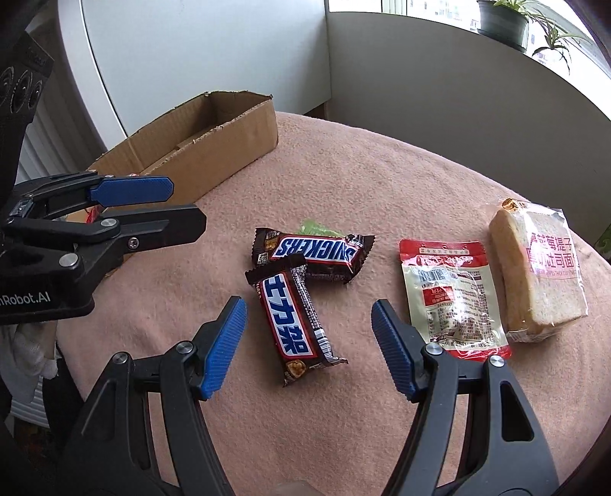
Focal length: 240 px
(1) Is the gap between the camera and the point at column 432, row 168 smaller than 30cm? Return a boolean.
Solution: True
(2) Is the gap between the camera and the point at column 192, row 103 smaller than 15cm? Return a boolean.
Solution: False
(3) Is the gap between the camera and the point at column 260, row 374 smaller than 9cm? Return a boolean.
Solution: False
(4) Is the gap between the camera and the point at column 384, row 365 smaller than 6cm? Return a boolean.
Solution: False
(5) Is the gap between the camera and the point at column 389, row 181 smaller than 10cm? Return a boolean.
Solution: False
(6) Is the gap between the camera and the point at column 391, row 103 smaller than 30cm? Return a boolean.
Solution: False
